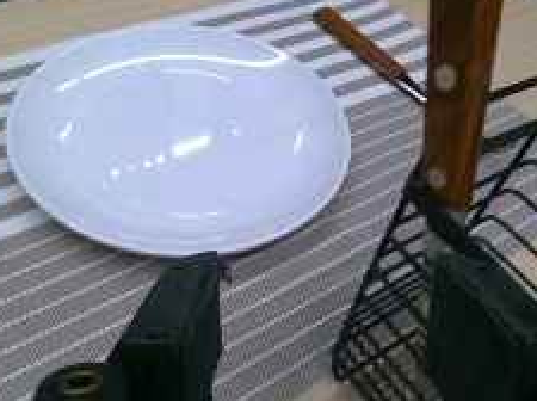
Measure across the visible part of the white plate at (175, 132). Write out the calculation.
Actual span ≈ 19.7 cm
Edge pixels: (8, 140), (349, 140)
Span in pixels = 349 - 8 = 341 px
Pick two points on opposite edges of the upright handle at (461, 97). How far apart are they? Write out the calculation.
Actual span ≈ 1.3 cm
Edge pixels: (428, 95), (485, 99)
Span in pixels = √((485 - 428)² + (99 - 95)²) = 57 px
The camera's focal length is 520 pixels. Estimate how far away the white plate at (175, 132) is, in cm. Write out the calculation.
Depth = focal length × actual span / span in pixels = 520 × 19.7 / 341 = 30.0 cm
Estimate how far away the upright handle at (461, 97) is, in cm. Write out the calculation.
Depth = focal length × actual span / span in pixels = 520 × 1.3 / 57 = 11.9 cm
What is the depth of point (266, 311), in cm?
26.6
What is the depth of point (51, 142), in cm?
30.0
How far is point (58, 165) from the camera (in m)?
0.291
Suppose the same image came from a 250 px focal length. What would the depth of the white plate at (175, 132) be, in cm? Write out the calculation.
Depth = focal length × actual span / span in pixels = 250 × 19.7 / 341 = 14.4 cm
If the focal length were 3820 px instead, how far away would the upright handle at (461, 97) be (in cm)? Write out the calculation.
Depth = focal length × actual span / span in pixels = 3820 × 1.3 / 57 = 87.1 cm
